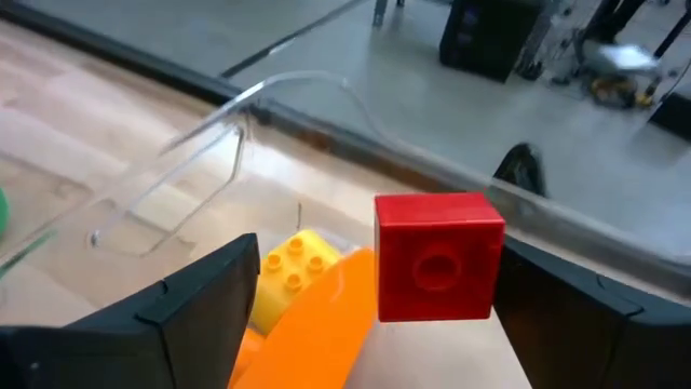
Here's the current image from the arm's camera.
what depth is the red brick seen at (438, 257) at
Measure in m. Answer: 0.086
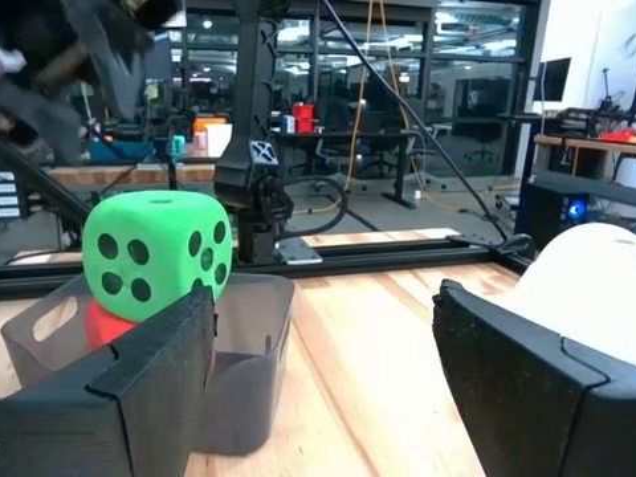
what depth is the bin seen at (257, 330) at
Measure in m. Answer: 0.390
